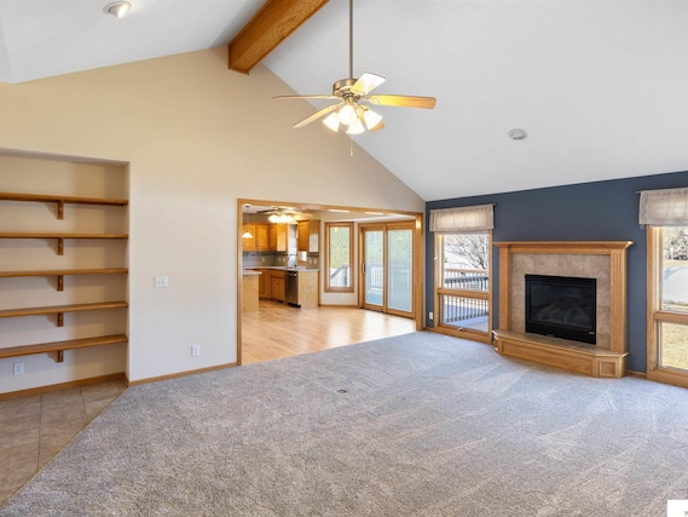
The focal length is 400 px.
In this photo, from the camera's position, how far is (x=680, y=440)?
3068mm

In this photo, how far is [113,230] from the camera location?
14.3ft

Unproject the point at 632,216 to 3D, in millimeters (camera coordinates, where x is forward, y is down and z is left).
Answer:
(4582, -492, -3363)

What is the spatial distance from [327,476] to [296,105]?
14.5ft

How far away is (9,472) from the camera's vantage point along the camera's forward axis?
8.71ft

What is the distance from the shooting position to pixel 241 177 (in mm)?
4846

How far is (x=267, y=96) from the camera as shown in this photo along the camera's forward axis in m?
5.06

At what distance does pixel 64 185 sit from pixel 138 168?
0.74 meters

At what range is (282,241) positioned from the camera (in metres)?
11.2

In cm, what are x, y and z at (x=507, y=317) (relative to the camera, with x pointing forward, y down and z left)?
(573, 86, -237)

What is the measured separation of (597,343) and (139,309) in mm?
5406

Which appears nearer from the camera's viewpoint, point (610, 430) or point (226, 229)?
point (610, 430)

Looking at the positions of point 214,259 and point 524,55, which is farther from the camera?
point 214,259

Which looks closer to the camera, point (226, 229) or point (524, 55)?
point (524, 55)

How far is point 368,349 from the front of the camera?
226 inches

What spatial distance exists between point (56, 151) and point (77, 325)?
178 centimetres

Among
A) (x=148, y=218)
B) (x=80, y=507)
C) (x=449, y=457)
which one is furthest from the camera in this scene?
(x=148, y=218)

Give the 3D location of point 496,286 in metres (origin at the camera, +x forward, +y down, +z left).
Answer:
(6.04, 0.43, -2.33)

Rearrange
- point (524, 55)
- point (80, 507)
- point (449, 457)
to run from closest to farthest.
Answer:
point (80, 507)
point (449, 457)
point (524, 55)

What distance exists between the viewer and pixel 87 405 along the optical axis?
375 centimetres

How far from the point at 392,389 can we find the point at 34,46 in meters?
4.35

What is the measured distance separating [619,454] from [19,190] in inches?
222

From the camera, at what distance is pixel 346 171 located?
5.84 metres
